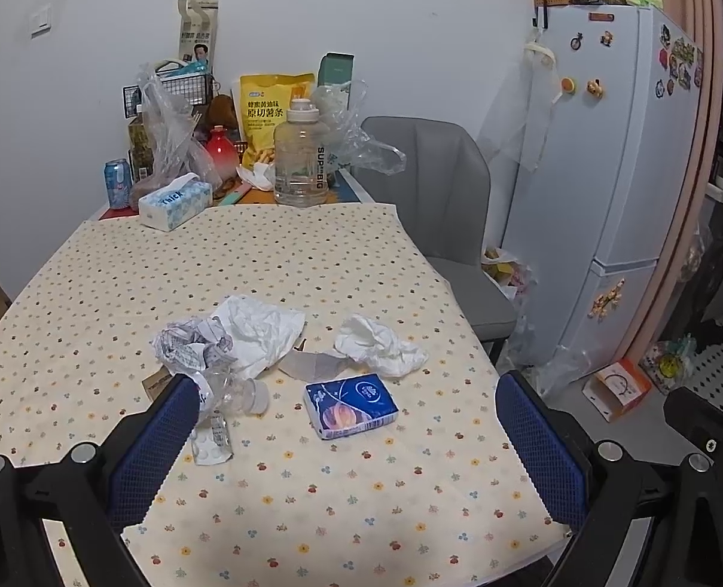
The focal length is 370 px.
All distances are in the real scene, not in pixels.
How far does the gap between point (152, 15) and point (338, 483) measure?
4.224 feet

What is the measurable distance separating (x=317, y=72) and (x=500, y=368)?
3.729 ft

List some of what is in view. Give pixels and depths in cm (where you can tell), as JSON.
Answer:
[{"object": "crumpled white tissue", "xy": [379, 347], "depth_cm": 37.8}, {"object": "crushed clear plastic bottle", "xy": [232, 395]}, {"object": "blue tissue pack", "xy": [352, 407], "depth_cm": 32.3}, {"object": "tissue box", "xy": [176, 201], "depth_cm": 61.6}, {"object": "dotted tablecloth", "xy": [286, 523], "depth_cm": 23.7}, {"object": "printed paper ball", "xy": [188, 344], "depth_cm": 29.9}]

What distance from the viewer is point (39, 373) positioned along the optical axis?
301 millimetres

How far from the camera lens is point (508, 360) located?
1144 mm

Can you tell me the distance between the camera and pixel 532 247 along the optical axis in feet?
4.390

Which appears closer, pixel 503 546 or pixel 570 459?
pixel 570 459

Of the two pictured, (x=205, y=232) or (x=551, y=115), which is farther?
(x=551, y=115)

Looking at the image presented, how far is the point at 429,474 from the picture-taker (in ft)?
0.936

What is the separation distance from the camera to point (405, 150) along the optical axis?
3.725ft

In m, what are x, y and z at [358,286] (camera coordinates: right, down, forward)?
(-0.004, -0.010, 0.523)

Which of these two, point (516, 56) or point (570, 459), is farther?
point (516, 56)

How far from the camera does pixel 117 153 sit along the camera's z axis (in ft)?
3.179

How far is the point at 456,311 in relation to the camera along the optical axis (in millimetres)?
493

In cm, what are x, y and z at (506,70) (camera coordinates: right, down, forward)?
(55.6, -82.6, 111.8)

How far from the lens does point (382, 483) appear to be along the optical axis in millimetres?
277

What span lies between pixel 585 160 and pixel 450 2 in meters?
0.711

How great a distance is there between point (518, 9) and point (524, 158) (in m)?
0.604
